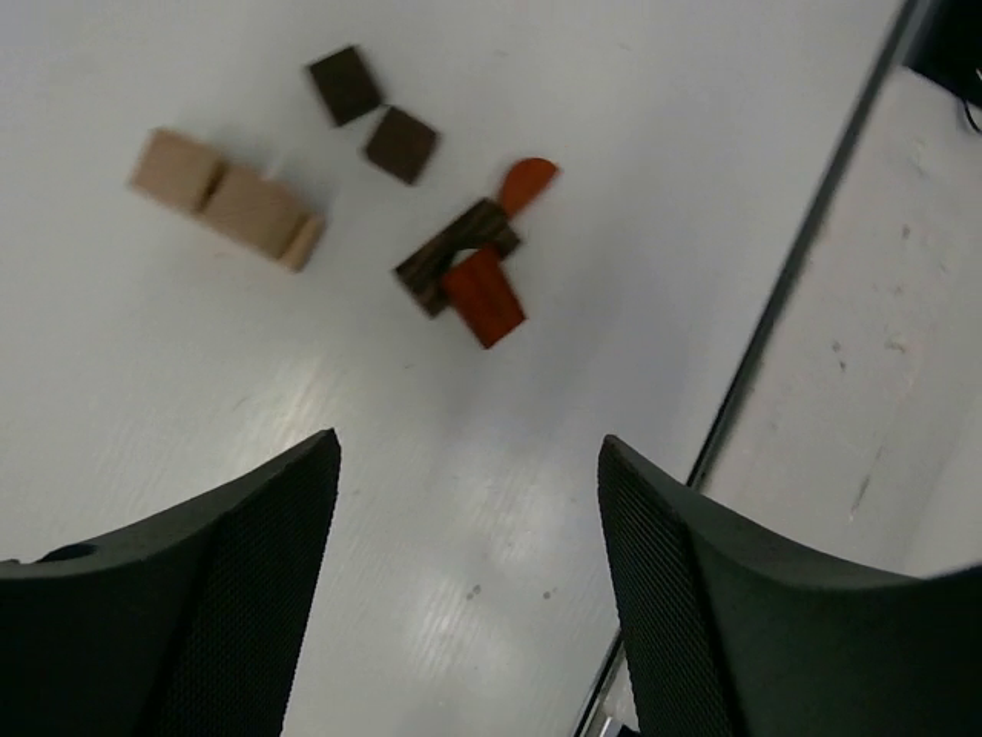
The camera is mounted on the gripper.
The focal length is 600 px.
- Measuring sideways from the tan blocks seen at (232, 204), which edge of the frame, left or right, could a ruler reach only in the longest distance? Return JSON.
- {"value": "right"}
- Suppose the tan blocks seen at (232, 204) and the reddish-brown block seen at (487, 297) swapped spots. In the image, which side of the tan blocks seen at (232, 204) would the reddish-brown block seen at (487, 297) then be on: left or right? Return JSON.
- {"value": "left"}
